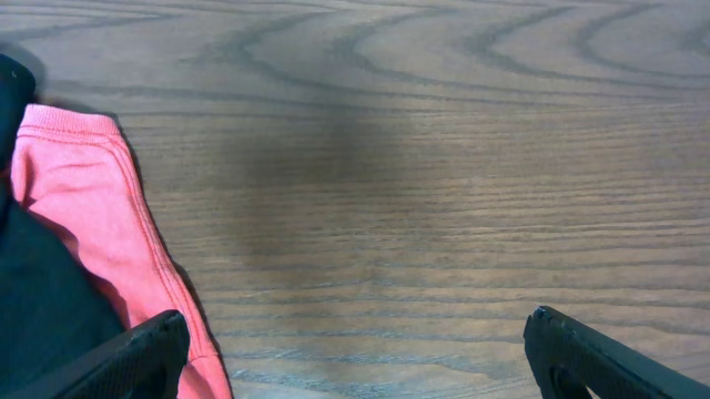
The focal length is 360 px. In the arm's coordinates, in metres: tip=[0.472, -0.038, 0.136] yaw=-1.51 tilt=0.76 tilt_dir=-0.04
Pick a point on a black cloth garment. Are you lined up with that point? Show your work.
Black cloth garment: pixel (58, 316)
Where the gripper would land, going straight down: (334, 318)
Error right in the picture ≈ -0.156 m
Error up in the picture ≈ -0.001 m
Picture right, in the arm's axes = (cos(yaw), sin(yaw)) = (cos(-1.51), sin(-1.51)) = (0.061, -0.998)
Picture up, in the arm's axes = (-sin(yaw), cos(yaw)) = (0.998, 0.061)
Move = error right · picture right + error up · picture up = -0.156 · (0.061, -0.998) + (-0.001) · (0.998, 0.061) = (-0.011, 0.156) m
Target = tip + move = (0.472, -0.038) + (-0.011, 0.156) = (0.461, 0.118) m
Distance to move = √((-0.011)² + 0.156²) = 0.156 m
Lined up (within 0.02 m)? 0.156 ≥ 0.02, so no
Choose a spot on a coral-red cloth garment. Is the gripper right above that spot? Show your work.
Coral-red cloth garment: pixel (72, 172)
Where the gripper would land, going straight down: (334, 318)
Error right in the picture ≈ -0.172 m
Error up in the picture ≈ 0.088 m
Picture right, in the arm's axes = (cos(yaw), sin(yaw)) = (cos(-1.51), sin(-1.51)) = (0.061, -0.998)
Picture up, in the arm's axes = (-sin(yaw), cos(yaw)) = (0.998, 0.061)
Move = error right · picture right + error up · picture up = -0.172 · (0.061, -0.998) + 0.088 · (0.998, 0.061) = (0.077, 0.177) m
Target = tip + move = (0.472, -0.038) + (0.077, 0.177) = (0.549, 0.139) m
Distance to move = √(0.077² + 0.177²) = 0.193 m
Lined up (within 0.02 m)? 0.193 ≥ 0.02, so no
